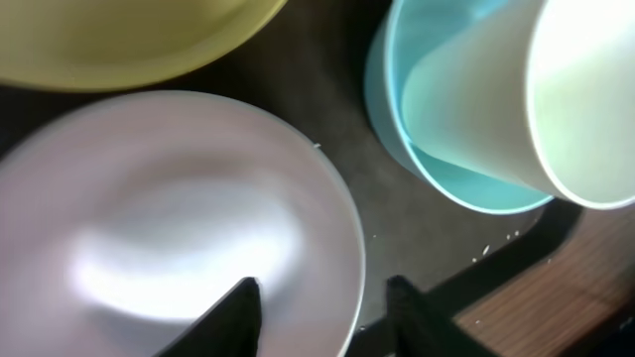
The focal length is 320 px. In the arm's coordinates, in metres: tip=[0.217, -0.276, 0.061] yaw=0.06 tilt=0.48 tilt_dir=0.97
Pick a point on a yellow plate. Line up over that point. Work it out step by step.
Yellow plate: at (82, 45)
Spot straight below the gripper: (288, 253)
Offset right in the picture: about -0.076 m
Offset up in the picture: about 0.082 m
Picture right, in the arm's axes = (cos(yaw), sin(yaw)) = (cos(0.06), sin(0.06)) = (0.998, 0.060)
Picture up, in the arm's axes = (-sin(yaw), cos(yaw)) = (-0.060, 0.998)
Move = offset right * picture right + offset up * picture up = -0.076 * (0.998, 0.060) + 0.082 * (-0.060, 0.998) = (-0.081, 0.077) m
Target = tip + move = (0.217, -0.276) + (-0.081, 0.077) = (0.136, -0.199) m
Distance to move = sqrt((-0.081)^2 + 0.077^2) = 0.112 m
Lined up before the move (within 0.02 m)? 0.112 >= 0.02, so no
